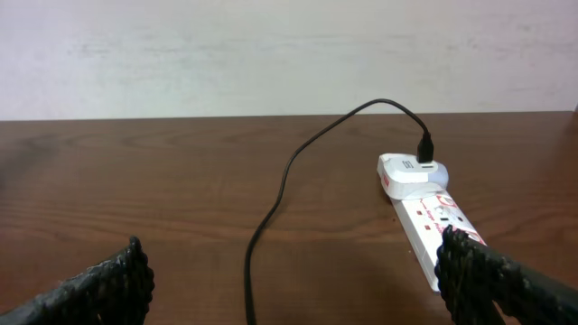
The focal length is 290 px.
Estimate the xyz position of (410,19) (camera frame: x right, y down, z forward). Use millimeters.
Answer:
(222, -253, 519)

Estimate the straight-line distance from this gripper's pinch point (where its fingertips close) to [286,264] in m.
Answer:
0.212

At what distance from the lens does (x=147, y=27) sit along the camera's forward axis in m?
0.535

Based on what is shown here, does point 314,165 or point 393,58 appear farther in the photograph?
point 393,58

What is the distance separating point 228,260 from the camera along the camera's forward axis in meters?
0.302

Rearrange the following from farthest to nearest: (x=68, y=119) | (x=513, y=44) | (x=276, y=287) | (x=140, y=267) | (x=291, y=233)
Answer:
(x=68, y=119)
(x=513, y=44)
(x=291, y=233)
(x=276, y=287)
(x=140, y=267)

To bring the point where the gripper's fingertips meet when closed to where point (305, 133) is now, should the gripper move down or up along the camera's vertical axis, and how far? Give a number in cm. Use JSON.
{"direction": "up", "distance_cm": 8.7}

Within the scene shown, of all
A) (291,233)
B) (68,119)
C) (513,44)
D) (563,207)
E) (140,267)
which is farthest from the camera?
(68,119)

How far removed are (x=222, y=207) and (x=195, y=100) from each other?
316 mm

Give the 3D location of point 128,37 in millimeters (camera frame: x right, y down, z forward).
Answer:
(-296, -232, 545)

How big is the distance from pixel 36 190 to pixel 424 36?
680 mm

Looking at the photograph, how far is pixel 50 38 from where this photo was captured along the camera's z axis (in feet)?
1.801

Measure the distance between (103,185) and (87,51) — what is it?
305 mm

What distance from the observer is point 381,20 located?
0.521 m

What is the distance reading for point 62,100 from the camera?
61.4cm

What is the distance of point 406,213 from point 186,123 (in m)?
0.463

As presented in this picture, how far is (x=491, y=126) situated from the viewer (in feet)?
1.788

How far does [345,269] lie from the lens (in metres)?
0.288

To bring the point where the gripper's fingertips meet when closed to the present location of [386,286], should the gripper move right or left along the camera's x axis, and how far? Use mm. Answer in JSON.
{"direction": "right", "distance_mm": 93}

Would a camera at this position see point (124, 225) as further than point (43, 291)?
Yes

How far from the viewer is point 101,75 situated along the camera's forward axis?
22.99 inches

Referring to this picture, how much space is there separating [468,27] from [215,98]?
49.5 cm

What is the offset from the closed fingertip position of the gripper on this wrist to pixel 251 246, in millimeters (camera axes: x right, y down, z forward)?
(-37, 57, 220)

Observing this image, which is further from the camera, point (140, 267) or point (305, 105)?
point (305, 105)

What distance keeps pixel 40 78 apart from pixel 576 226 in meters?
0.901

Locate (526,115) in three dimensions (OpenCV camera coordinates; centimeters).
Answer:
(48.6, -9.3, 58.8)

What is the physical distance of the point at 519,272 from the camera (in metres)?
0.065
